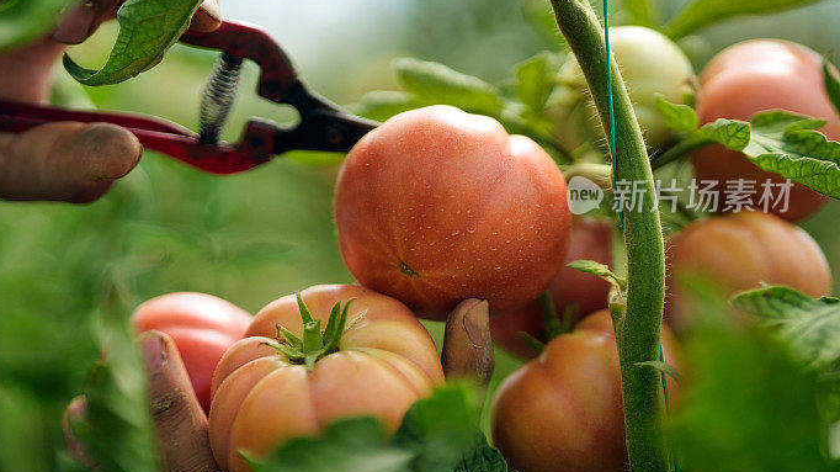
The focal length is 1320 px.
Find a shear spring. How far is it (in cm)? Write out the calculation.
Pixel: (218, 96)
Endpoints: (206, 142), (230, 54)
Size in the image = √((230 − 206)² + (142 − 54)²) = 91 px
Real size ≈ 3.6 cm
Distance = focal length × real size ÷ size in the image = 1320 × 3.6 ÷ 91 = 52.2 cm
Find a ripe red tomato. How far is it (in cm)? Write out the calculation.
Pixel: (452, 212)
Endpoints: (336, 190), (568, 234)
Size in the image = √((568 − 336)² + (234 − 190)²) = 236 px
Real size ≈ 8.2 cm
Distance = focal length × real size ÷ size in the image = 1320 × 8.2 ÷ 236 = 45.9 cm
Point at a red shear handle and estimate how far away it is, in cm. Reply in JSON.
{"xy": [136, 123], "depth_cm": 56.5}
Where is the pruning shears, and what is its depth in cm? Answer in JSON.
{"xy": [214, 106], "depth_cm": 53.1}
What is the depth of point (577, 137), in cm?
55.8
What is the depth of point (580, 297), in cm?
52.8
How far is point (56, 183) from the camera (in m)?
0.536
